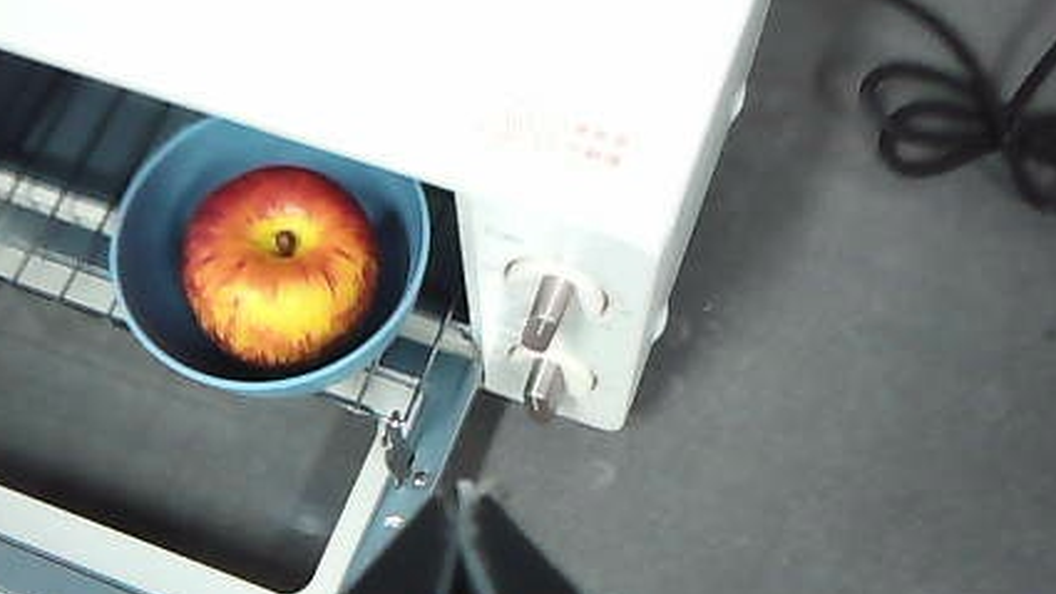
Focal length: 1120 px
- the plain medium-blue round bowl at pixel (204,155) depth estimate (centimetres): 44
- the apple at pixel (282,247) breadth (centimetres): 7
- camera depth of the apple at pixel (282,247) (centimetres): 40
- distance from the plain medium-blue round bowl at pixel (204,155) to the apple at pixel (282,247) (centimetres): 6
